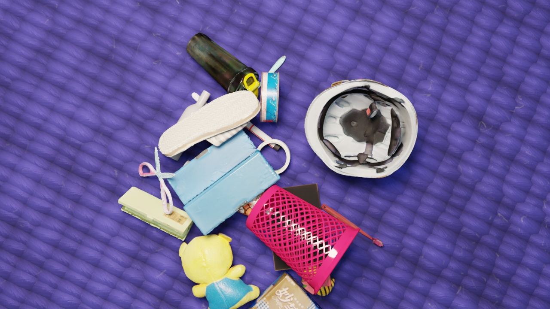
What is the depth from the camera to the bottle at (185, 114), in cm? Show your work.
Opposite edges: (203, 90), (171, 158)
Physical size parallel to the image plane ≈ 19.8 cm
Size in pixels = √((203 − 171)² + (158 − 90)²) = 75 px
Focal length ≈ 390 px
Depth = focal length × physical size ÷ size in pixels = 390 × 19.8 ÷ 75 = 103.0 cm
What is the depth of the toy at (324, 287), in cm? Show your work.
Opposite edges: (302, 286), (334, 281)
Physical size parallel to the image plane ≈ 8.5 cm
Size in pixels = √((334 − 302)² + (286 − 281)²) = 32 px
Depth = focal length × physical size ÷ size in pixels = 390 × 8.5 ÷ 32 = 103.6 cm
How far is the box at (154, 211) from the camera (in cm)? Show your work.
Opposite edges: (122, 195), (190, 229)
Physical size parallel to the image plane ≈ 19.7 cm
Size in pixels = √((190 − 122)² + (229 − 195)²) = 76 px
Depth = focal length × physical size ÷ size in pixels = 390 × 19.7 ÷ 76 = 101.1 cm
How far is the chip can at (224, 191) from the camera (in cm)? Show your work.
Opposite edges: (193, 220), (269, 164)
Physical size parallel to the image plane ≈ 24.3 cm
Size in pixels = √((269 − 193)² + (220 − 164)²) = 94 px
Depth = focal length × physical size ÷ size in pixels = 390 × 24.3 ÷ 94 = 100.8 cm
